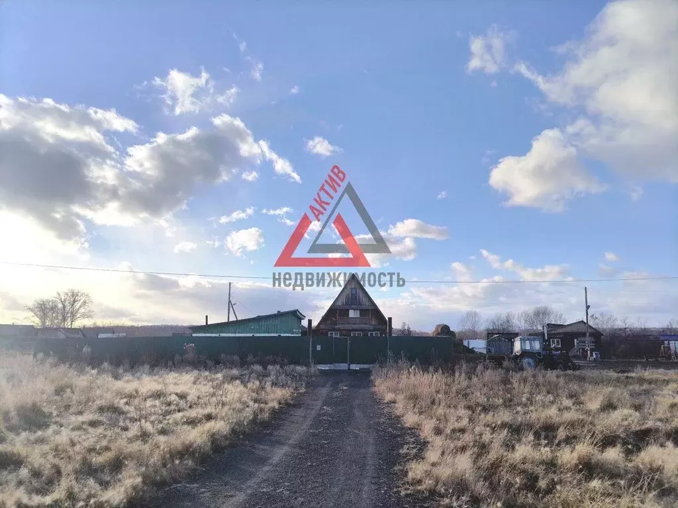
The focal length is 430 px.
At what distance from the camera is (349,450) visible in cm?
866

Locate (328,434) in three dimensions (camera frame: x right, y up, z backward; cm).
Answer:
(-24, -420, -1000)

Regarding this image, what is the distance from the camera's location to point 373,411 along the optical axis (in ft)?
43.3

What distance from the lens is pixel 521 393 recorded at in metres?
15.4

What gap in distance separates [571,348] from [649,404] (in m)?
50.5

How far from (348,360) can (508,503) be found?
24.2 metres

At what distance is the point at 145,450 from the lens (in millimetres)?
7438

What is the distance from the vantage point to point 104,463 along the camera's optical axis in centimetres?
693

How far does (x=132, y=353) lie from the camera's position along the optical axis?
29.7 meters

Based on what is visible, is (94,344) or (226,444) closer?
(226,444)

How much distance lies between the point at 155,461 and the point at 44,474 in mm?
1519

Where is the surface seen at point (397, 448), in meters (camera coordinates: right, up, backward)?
(1.19, -3.96, -8.74)

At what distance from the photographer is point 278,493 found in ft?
20.4

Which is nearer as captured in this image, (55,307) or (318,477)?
(318,477)

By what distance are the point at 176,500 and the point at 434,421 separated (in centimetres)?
646

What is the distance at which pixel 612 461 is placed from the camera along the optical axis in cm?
773

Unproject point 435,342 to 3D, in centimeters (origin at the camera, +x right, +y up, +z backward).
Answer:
(702, -645, -3119)

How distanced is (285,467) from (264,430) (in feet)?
9.94

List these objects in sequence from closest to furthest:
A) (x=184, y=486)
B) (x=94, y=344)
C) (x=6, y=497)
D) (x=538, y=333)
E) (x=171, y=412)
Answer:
1. (x=6, y=497)
2. (x=184, y=486)
3. (x=171, y=412)
4. (x=94, y=344)
5. (x=538, y=333)

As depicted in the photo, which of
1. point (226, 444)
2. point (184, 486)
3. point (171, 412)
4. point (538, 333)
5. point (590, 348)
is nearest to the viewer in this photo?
point (184, 486)

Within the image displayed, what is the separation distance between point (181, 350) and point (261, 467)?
2497cm

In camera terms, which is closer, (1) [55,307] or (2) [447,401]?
(2) [447,401]

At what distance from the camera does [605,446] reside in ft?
30.3
